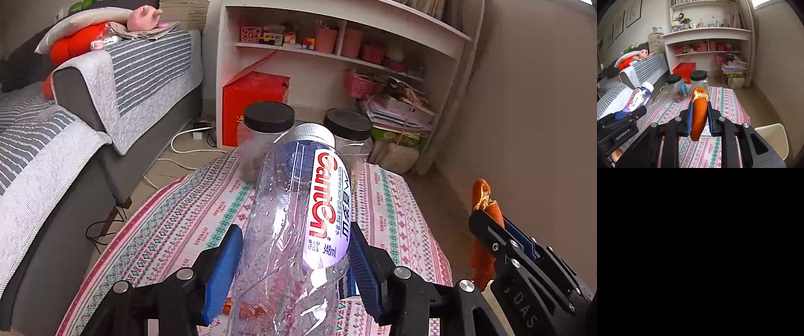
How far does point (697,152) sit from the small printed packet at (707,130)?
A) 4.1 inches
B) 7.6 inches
A)
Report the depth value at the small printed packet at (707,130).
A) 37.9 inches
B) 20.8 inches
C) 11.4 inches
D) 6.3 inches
C)
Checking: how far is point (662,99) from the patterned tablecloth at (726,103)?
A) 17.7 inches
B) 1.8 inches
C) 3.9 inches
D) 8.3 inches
A)
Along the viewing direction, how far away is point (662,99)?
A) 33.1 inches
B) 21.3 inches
B)
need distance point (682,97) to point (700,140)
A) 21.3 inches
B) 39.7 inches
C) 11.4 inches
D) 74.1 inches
C)
